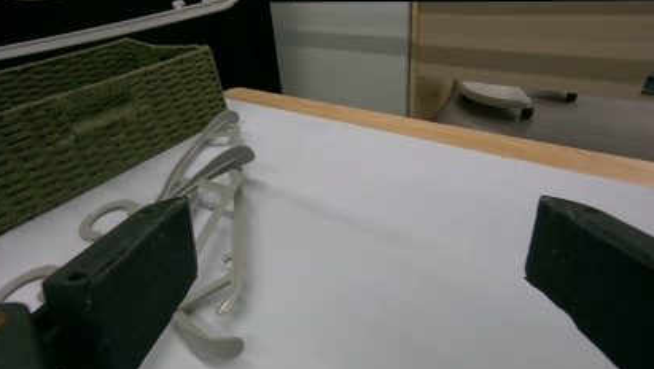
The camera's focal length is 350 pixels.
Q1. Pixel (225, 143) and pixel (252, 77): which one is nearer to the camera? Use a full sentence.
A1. Of the two, pixel (225, 143) and pixel (252, 77), the one nearest the camera is pixel (225, 143).

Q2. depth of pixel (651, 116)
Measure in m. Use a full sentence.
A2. Looking through the camera, pixel (651, 116) is about 1.612 meters away.

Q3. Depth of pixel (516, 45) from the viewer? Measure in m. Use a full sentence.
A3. The image puts pixel (516, 45) at a depth of 1.264 meters.

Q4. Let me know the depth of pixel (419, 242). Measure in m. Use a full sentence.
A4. The distance between the lens and pixel (419, 242) is 0.322 meters.

